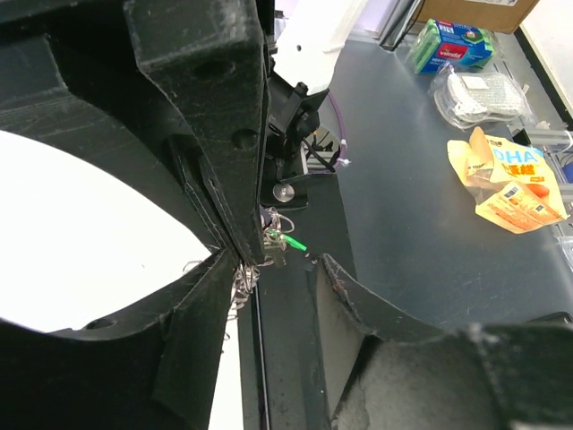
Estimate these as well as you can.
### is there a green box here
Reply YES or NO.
YES.

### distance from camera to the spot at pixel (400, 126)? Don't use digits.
Sixty centimetres.

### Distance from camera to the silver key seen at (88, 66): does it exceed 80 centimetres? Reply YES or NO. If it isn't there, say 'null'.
null

